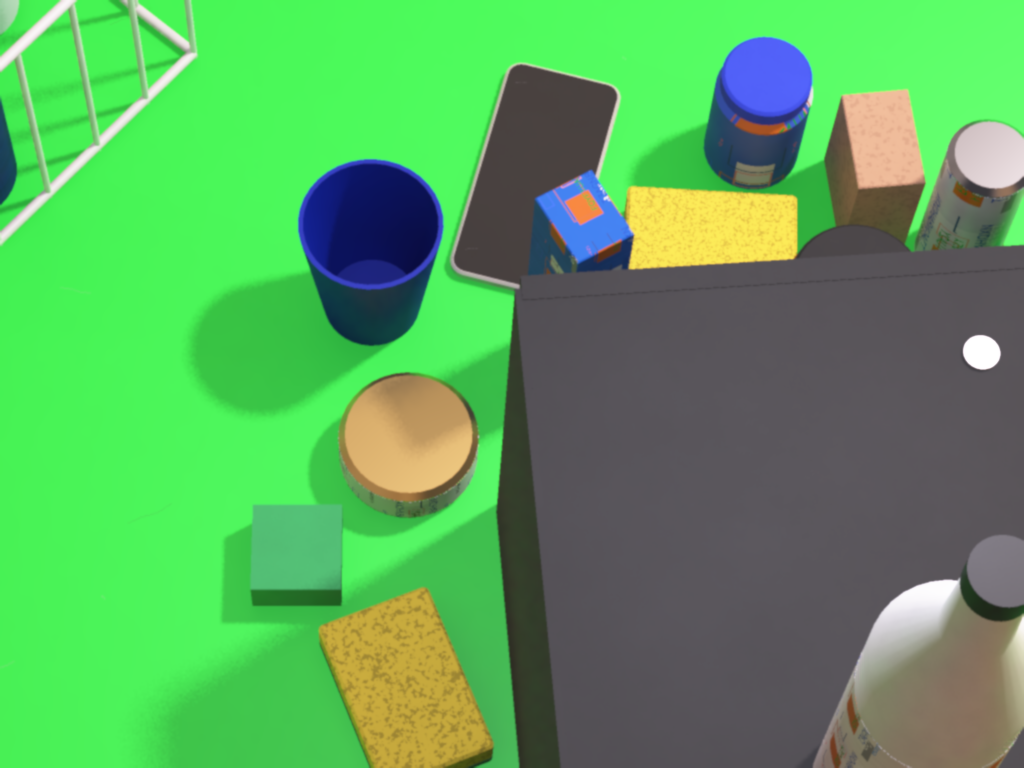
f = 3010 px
Operator: Which object, the coin at pixel (x=981, y=353) or the phone at pixel (x=528, y=163), has more distance to the camera?
Robot: the phone
Operator: In three-dimensional space, how far apart are pixel (x=565, y=416) and the sponge at pixel (x=405, y=686) (feet)?
Robot: ~1.0 ft
Operator: what is distance between pixel (x=107, y=458) and the phone at pixel (x=528, y=163)
(Unit: feet)
Robot: ~1.1 ft
Operator: please estimate depth for pixel (x=565, y=416)
(Unit: feet)
Robot: ~5.0 ft
